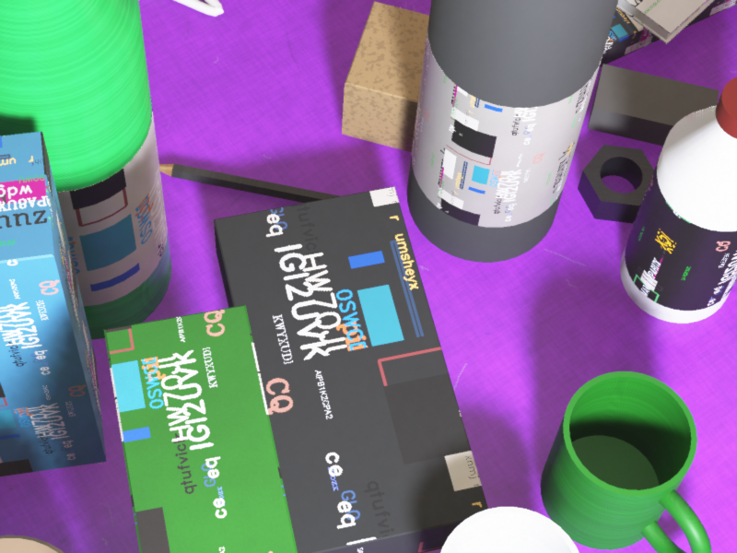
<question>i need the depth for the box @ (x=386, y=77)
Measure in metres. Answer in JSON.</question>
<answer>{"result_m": 0.912}</answer>
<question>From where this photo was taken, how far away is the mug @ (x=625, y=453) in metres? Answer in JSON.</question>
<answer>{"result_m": 0.862}</answer>
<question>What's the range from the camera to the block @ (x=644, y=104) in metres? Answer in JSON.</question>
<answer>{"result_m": 0.948}</answer>
